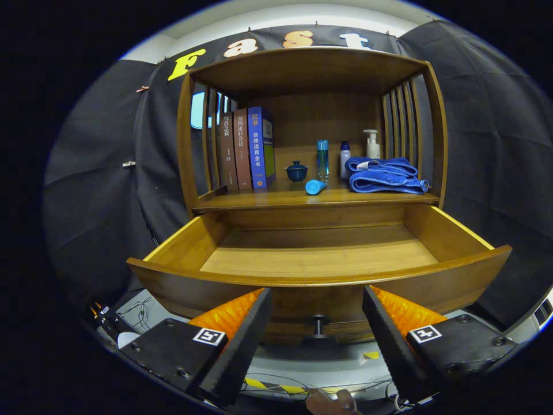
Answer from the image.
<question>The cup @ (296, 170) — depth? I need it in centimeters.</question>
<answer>roughly 54.4 cm</answer>
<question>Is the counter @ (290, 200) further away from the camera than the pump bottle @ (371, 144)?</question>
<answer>no</answer>
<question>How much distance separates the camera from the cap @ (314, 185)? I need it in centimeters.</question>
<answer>roughly 38.1 cm</answer>
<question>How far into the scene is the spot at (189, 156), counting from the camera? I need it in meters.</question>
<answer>roughly 0.361 m</answer>
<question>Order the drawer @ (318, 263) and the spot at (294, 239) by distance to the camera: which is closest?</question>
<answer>the drawer @ (318, 263)</answer>
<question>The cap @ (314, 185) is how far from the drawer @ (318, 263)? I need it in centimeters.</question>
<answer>roughly 17.8 cm</answer>
